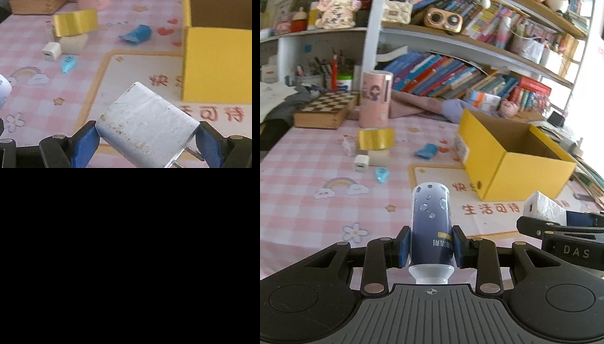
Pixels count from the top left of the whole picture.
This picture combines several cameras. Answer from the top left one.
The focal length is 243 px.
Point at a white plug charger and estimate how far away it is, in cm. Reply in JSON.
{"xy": [148, 131], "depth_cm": 12.1}
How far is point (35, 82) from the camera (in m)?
0.373
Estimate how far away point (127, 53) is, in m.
0.425
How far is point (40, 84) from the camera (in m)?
0.366
